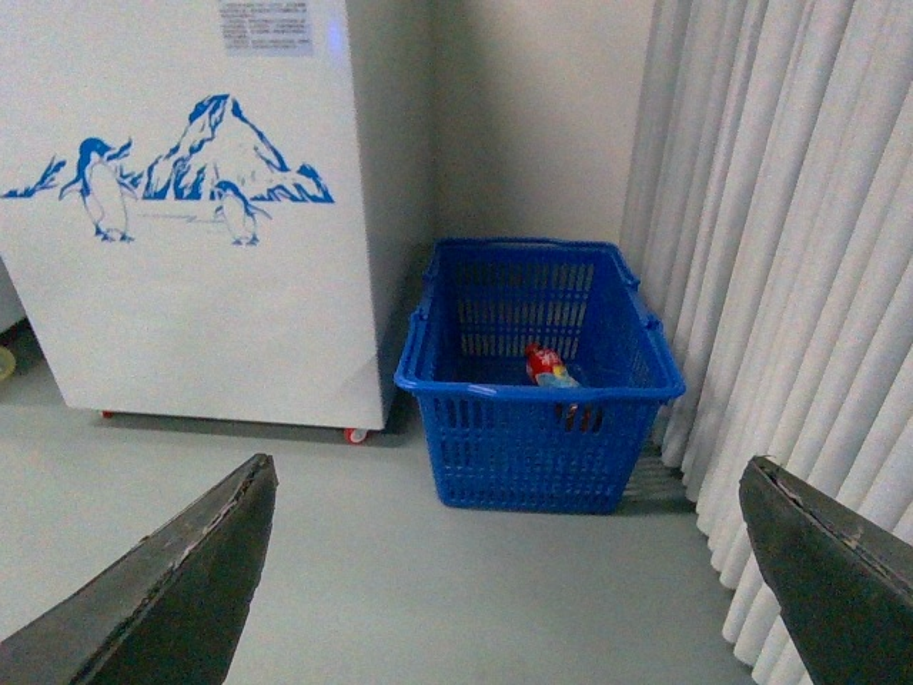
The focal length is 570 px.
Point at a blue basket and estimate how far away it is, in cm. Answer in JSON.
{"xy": [518, 445], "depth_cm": 76.2}
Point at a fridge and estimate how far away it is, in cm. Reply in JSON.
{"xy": [217, 160], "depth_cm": 68.1}
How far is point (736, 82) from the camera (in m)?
0.629
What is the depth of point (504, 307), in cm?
108.3
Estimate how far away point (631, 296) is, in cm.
83.8
